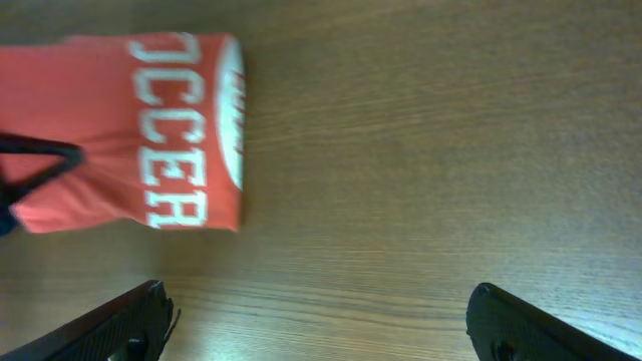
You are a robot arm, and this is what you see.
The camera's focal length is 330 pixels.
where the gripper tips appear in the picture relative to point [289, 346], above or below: Above.
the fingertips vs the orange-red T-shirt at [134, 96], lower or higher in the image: Lower.
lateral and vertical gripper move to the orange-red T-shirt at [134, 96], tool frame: Left: 6.1 in, then up: 0.9 in.
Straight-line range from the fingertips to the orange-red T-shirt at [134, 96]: 10.0 in.
